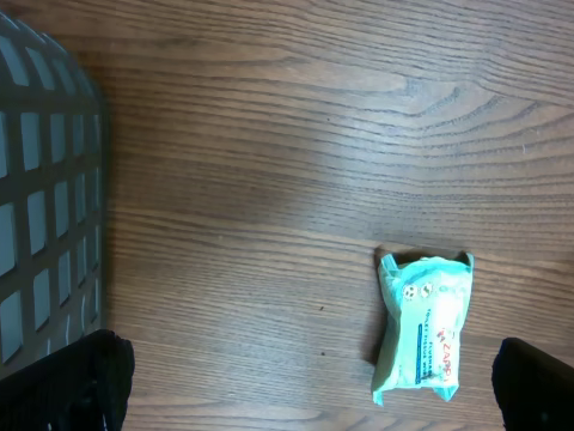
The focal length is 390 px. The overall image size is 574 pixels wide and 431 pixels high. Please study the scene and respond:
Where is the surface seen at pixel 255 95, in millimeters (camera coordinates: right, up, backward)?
(-22, 83, -272)

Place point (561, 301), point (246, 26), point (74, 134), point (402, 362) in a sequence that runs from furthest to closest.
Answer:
point (561, 301), point (402, 362), point (246, 26), point (74, 134)

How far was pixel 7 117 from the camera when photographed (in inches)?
5.97

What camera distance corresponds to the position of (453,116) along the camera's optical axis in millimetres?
273

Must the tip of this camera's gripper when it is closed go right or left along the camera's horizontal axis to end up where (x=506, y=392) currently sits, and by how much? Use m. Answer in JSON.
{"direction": "right", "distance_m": 0.046}

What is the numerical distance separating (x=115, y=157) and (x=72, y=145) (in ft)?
0.23

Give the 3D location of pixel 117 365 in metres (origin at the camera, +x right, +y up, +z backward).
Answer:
(-0.042, -0.037, -0.098)

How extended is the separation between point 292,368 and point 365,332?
69mm

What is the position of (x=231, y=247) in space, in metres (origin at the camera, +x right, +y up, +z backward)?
(-0.042, -0.024, -0.301)

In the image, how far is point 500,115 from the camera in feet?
0.89

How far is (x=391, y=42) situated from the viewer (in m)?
0.26

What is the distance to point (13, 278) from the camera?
0.16 meters

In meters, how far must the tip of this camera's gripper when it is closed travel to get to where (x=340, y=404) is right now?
0.28

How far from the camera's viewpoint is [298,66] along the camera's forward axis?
0.27 meters

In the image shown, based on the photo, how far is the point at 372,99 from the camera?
0.890 ft

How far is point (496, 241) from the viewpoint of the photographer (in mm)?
297

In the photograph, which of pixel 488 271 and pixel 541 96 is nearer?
pixel 541 96

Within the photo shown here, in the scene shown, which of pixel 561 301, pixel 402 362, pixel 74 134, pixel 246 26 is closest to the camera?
pixel 74 134

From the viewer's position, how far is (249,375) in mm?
330

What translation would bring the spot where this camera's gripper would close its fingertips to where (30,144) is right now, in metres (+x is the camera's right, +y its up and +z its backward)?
(-0.112, 0.064, -0.073)

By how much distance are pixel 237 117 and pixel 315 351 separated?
0.647 feet

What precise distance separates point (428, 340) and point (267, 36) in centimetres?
24.9

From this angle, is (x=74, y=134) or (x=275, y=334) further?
(x=275, y=334)

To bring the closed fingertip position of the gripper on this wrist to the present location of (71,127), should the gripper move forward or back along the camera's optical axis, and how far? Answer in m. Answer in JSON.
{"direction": "forward", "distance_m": 0.116}

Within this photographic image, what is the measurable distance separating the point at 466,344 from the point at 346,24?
0.27 m

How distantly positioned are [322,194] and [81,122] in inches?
6.32
